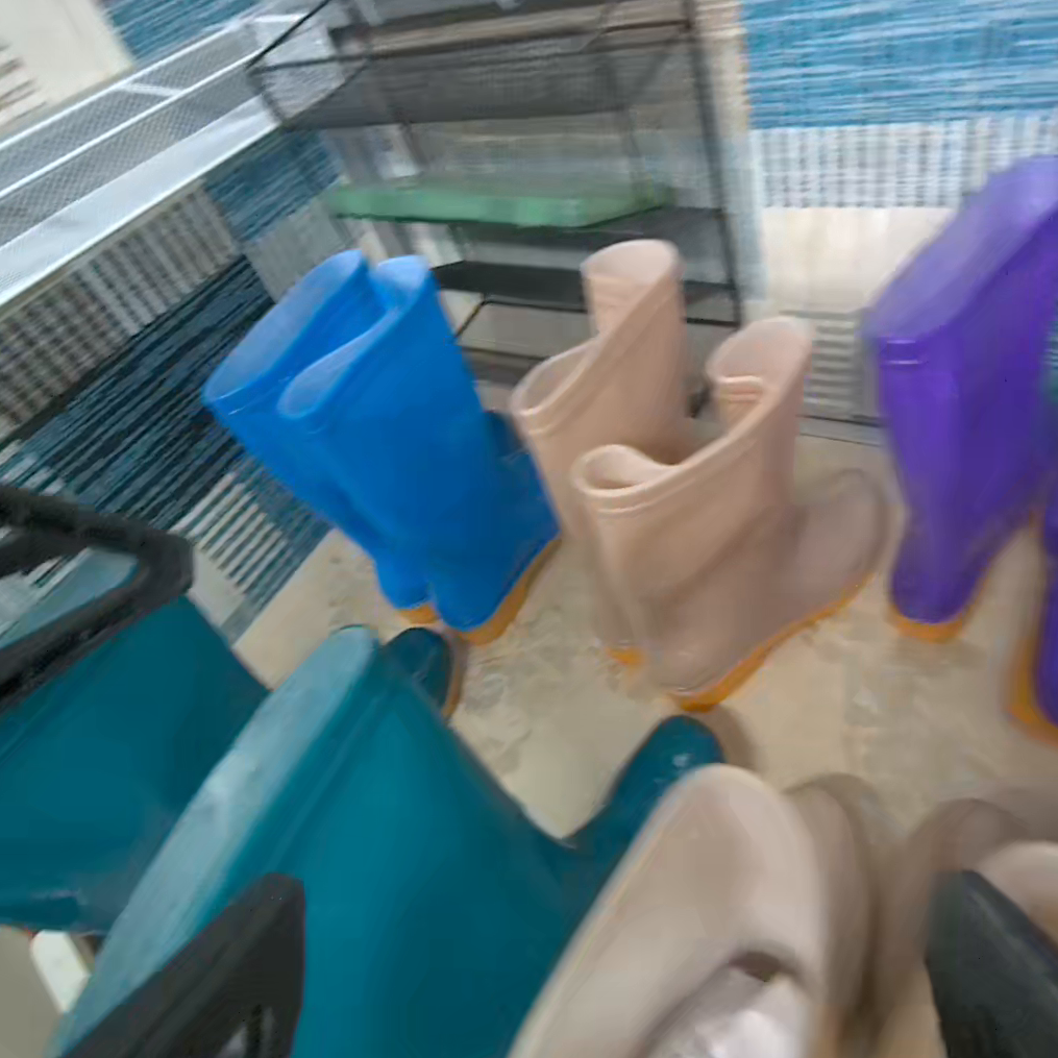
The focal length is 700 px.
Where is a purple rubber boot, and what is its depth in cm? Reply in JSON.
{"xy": [958, 323], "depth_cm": 33.7}
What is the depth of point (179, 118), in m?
0.57
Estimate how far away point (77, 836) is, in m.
0.32
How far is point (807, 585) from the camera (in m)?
0.53
